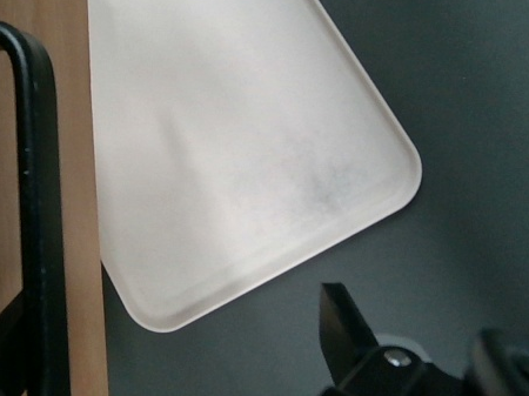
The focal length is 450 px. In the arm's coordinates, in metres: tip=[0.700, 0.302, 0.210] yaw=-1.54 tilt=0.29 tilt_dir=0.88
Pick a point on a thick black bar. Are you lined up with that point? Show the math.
Thick black bar: pixel (48, 387)
Spot straight below the gripper: (259, 214)
Gap right in the image ≈ -0.025 m
Gap up in the image ≈ -0.015 m
Image right, in the arm's axes = (cos(yaw), sin(yaw)) = (cos(-1.54), sin(-1.54)) = (0.031, -1.000)
Image up, in the arm's axes = (-sin(yaw), cos(yaw)) = (1.000, 0.031)
Move = gap right × image right + gap up × image up = -0.025 × (0.031, -1.000) + (-0.015) × (1.000, 0.031) = (-0.016, 0.025) m
New position = tip + move = (0.700, 0.302) + (-0.016, 0.025) = (0.684, 0.327) m
Distance to move = √((-0.016)² + 0.025²) = 0.030 m
Lined up (within 0.02 m)? 0.030 ≥ 0.02, so no
